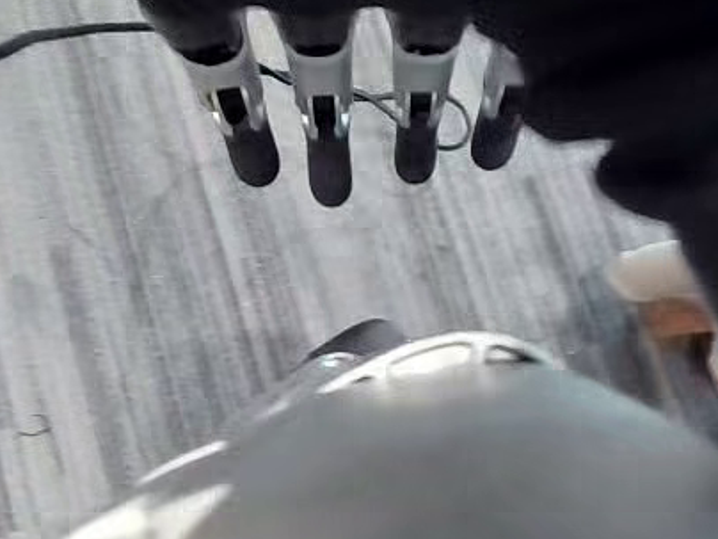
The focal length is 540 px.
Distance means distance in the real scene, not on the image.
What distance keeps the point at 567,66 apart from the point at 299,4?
0.041 m

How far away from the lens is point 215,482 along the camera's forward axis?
0.122m

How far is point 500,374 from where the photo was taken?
13.4 cm

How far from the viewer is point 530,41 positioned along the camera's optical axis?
0.218ft

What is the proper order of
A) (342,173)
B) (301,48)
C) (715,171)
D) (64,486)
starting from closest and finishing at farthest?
(715,171) → (301,48) → (342,173) → (64,486)

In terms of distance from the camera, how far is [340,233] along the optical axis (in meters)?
0.597

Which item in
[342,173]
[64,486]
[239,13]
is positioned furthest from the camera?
[64,486]

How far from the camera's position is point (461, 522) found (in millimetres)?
91

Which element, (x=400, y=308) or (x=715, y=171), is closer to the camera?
(x=715, y=171)

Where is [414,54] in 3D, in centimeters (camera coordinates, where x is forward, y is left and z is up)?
(13.3, -1.4, 5.3)

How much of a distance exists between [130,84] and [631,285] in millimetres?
582

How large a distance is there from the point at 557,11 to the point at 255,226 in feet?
1.817

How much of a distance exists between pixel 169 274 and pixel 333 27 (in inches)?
20.69

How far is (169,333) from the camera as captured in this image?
1.896 feet

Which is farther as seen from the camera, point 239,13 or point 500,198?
point 500,198

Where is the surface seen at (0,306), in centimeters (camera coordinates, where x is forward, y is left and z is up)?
(57.9, 37.8, -4.0)

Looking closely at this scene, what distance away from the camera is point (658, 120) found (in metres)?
0.063

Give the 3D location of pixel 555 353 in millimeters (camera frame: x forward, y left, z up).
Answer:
(580, -214, -91)

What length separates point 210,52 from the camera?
0.371ft

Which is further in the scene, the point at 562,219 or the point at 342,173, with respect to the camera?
the point at 562,219

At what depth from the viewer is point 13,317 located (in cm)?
57.8

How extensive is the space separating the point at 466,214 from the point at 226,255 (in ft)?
0.884

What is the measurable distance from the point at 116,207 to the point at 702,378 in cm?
66.4
